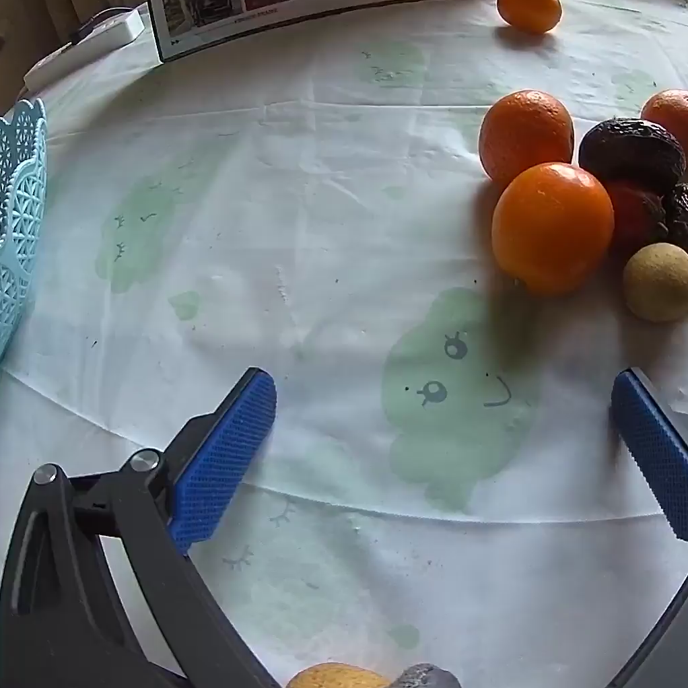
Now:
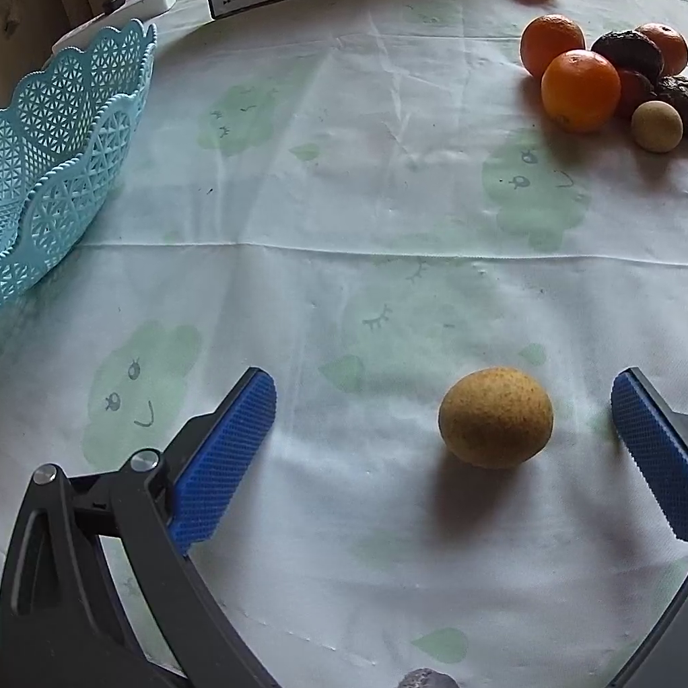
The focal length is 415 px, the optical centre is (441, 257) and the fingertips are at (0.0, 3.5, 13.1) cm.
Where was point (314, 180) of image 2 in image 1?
[188, 352]
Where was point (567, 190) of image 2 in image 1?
[499, 412]
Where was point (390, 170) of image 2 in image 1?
[271, 355]
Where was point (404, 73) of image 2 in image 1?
[326, 173]
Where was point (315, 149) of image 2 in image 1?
[195, 302]
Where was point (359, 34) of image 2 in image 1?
[291, 102]
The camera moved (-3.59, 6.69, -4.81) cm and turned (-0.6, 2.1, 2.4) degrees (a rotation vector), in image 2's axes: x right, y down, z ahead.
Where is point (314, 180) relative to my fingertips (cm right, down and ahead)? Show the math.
Match in image 1: (188, 352)
Lens distortion: too large to triangulate
Estimated depth ≈ 16.4 cm
Right of the camera ≈ -5.2 cm
Down from the camera ≈ -3.2 cm
Offset = (right, down, depth) − fingertips = (-5.2, -3.2, 16.4) − (0.0, 3.5, 13.1) = (-5.2, -6.7, 3.3) cm
If I closed now, would that point be between the fingertips? no
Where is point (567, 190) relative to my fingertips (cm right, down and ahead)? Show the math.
Match in image 1: (499, 412)
Lens distortion: small
Without the rotation = (499, 412) rotated by (0.6, -2.1, -2.4) degrees = (490, 404)
Shift in y = 404 − 190 = 214 px
Pixels from centre = 404 − 257 = 147 px
Depth = (focal length × move down − pixels from centre × move ahead) / shift = (415 × 6.69 − 147 × (-4.81)) / 214 = (2776.35 − (-707.07)) / 214 = 3483.42 / 214 = 16.3 cm
Right of the camera ≈ 5.2 cm
Down from the camera ≈ -2.7 cm
Offset = (right, down, depth) − fingertips = (5.2, -2.7, 16.3) − (0.0, 3.5, 13.1) = (5.2, -6.2, 3.2) cm
If I closed now, would that point be between the fingertips? no
